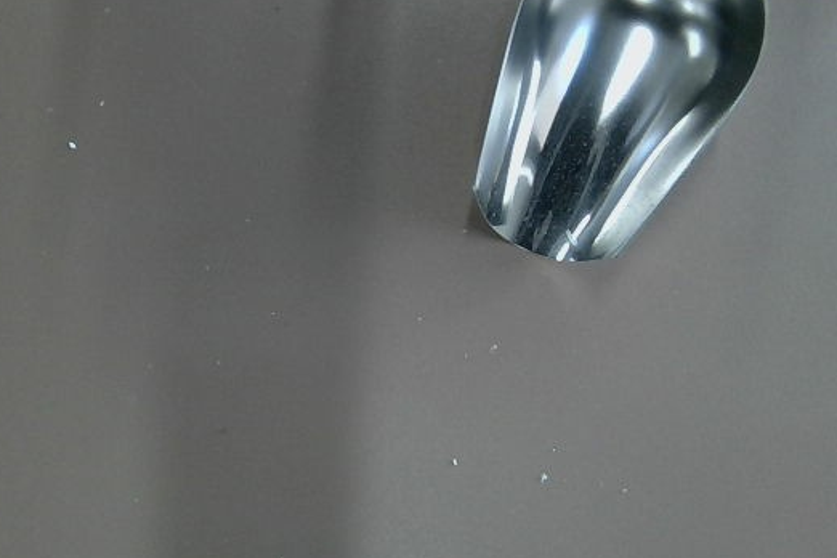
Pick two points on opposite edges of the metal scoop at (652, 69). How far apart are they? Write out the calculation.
Real size ≈ 9.5 cm
Edge pixels: (512, 28), (740, 96)
Apparent size = sqrt((740 - 512)^2 + (96 - 28)^2) = 238 px
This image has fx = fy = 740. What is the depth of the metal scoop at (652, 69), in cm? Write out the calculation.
Depth = focal length * real size / apparent size = 740 * 9.5 / 238 = 29.5 cm
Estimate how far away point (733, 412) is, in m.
0.331
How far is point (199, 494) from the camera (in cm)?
33.8
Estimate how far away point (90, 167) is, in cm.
33.7
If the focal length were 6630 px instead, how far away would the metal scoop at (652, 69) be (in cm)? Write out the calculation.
Depth = focal length * real size / apparent size = 6630 * 9.5 / 238 = 264.6 cm
